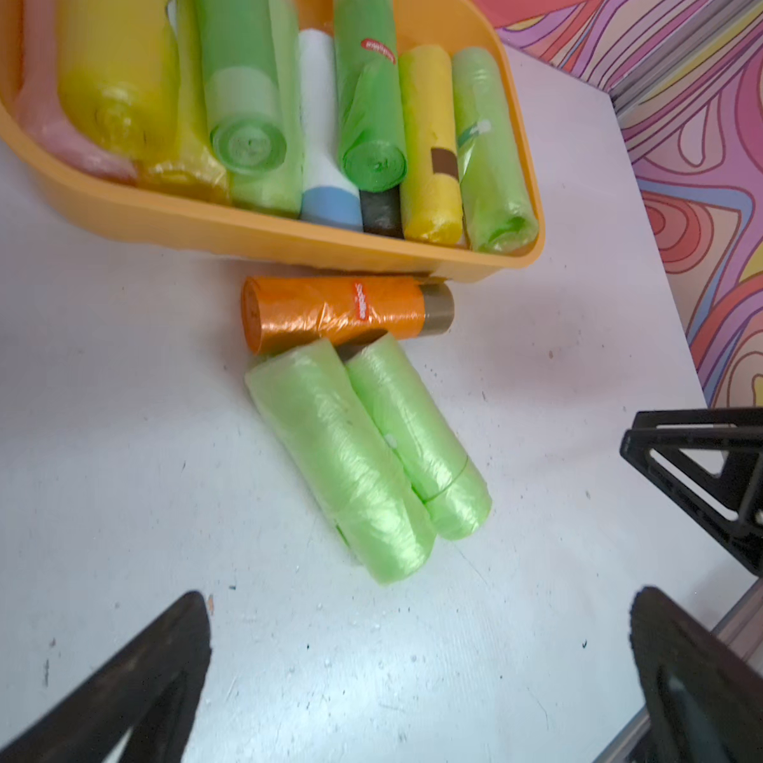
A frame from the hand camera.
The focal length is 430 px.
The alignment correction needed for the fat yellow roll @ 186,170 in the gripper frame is 12 centimetres left and 8 centimetres up.
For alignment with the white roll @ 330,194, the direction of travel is left.
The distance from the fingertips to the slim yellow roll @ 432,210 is 24 centimetres.
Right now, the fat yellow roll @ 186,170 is 23 centimetres from the gripper tips.
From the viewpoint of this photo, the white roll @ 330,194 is 28 centimetres away.
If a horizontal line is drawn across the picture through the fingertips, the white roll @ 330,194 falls above it.
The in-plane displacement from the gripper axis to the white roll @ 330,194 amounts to 6 centimetres left and 6 centimetres up.
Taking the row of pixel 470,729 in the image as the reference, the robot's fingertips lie above it.
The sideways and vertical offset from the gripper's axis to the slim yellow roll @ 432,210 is 1 centimetre right and 5 centimetres up.
